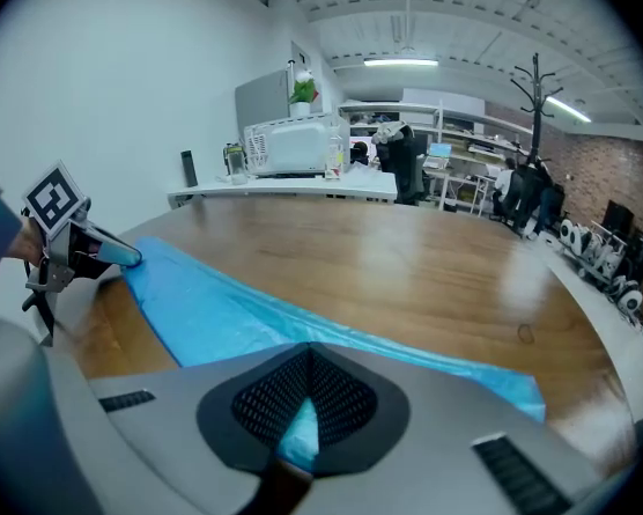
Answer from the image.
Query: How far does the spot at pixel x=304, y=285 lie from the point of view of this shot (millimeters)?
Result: It's 176 mm away.
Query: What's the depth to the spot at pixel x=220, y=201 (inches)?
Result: Close to 20.3 in.
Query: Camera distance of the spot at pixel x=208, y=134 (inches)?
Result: Estimated at 36.1 in.
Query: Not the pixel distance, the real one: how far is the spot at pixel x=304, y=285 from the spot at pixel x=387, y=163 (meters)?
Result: 1.985 m
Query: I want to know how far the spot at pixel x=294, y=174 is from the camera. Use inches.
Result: 28.4 in or so.
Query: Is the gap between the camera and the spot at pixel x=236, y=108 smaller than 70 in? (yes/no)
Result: yes
